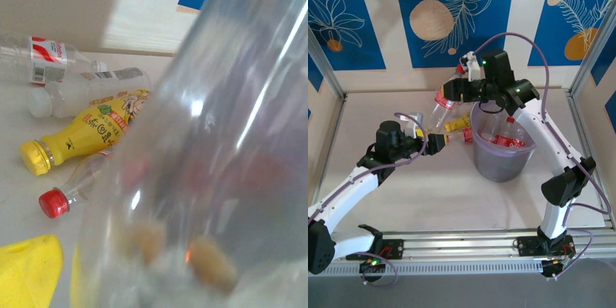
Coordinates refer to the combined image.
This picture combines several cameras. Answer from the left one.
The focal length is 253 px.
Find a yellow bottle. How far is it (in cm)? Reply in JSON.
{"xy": [93, 128], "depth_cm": 33.7}
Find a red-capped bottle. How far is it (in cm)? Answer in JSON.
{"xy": [54, 203], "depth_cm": 26.9}
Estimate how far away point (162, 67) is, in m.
0.634
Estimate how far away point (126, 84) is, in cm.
42.3
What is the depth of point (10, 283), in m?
0.069
